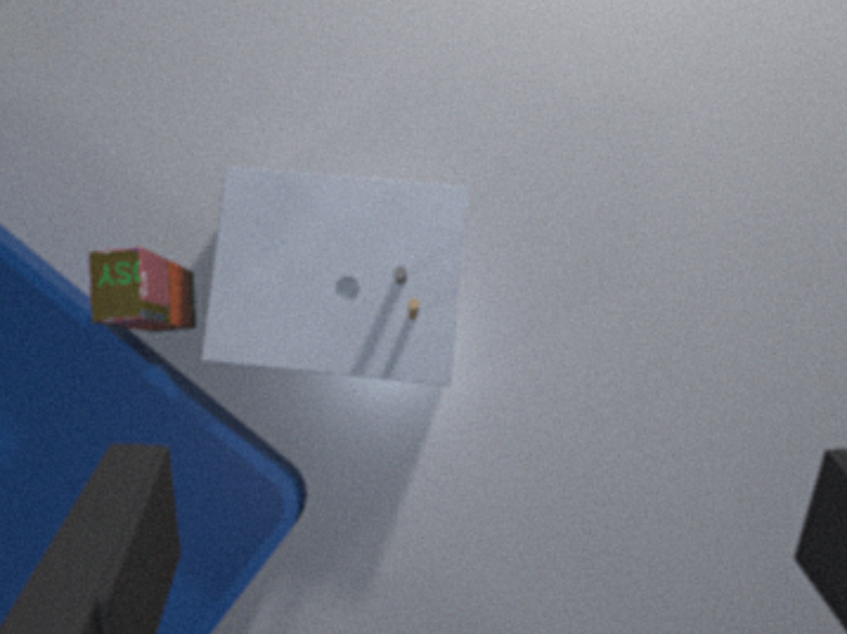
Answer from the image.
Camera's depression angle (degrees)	86 deg
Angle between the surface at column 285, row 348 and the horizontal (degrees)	0 deg
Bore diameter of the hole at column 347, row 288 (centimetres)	1 cm
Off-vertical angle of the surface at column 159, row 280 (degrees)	0 deg
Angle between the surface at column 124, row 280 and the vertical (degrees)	90 deg
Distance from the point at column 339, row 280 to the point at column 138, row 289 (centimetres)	9 cm
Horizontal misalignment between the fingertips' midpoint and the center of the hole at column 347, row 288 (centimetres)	7 cm
